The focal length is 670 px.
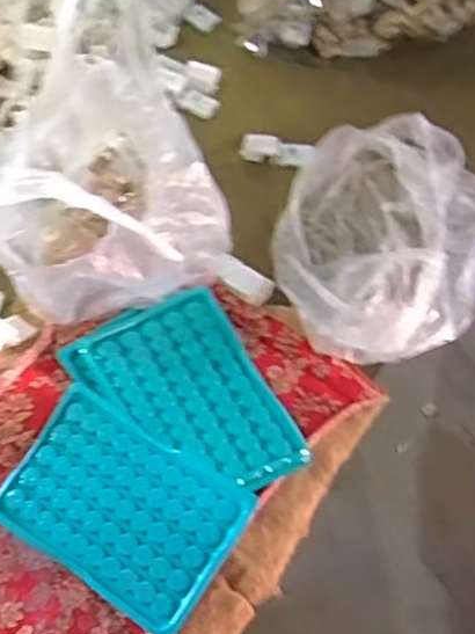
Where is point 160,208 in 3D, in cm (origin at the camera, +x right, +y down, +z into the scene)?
(-4.5, -5.9, 38.3)

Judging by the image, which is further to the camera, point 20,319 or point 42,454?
point 20,319

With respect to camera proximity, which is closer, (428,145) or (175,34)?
(428,145)

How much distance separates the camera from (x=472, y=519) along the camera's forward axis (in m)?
1.22

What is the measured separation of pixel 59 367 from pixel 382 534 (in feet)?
2.84

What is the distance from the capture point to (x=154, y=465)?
0.38 meters

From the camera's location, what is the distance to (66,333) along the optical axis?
1.406 feet

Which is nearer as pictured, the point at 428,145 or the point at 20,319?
the point at 20,319

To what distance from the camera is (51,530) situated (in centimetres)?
35.7

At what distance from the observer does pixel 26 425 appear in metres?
0.38

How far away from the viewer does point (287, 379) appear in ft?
1.48

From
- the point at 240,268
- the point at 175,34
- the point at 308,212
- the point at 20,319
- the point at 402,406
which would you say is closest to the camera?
the point at 20,319

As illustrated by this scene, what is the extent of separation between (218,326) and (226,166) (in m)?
0.18

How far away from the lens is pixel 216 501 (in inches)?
14.57

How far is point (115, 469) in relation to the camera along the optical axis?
1.226 feet

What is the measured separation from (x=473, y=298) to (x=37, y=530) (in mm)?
313

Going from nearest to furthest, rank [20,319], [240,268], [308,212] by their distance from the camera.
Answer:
[20,319] < [240,268] < [308,212]

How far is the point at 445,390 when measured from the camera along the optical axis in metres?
1.30

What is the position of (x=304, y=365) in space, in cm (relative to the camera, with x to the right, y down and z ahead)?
(4.1, 3.5, 45.6)

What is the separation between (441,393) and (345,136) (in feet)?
2.79

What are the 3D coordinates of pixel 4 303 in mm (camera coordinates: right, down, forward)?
(-157, -9, 430)

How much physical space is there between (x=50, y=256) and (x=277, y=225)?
174mm

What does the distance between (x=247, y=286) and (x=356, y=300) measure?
0.230 ft
